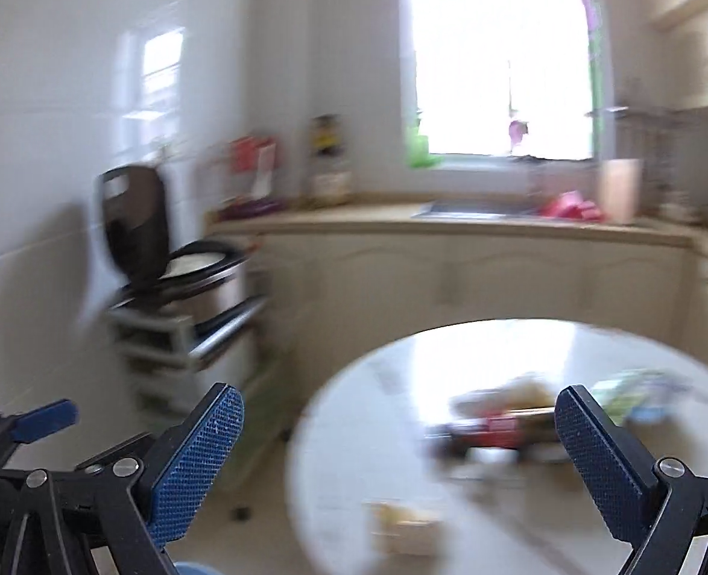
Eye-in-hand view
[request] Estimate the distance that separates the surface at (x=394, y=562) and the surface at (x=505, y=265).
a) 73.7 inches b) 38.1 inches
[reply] b) 38.1 inches
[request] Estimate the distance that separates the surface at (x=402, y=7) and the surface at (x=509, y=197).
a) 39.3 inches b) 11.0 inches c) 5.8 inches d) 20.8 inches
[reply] a) 39.3 inches
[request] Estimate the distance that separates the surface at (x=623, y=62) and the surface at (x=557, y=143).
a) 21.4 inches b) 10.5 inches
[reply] a) 21.4 inches
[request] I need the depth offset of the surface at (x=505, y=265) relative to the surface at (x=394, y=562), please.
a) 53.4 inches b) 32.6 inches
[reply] b) 32.6 inches
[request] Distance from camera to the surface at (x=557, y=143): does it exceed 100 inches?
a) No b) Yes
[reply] a) No
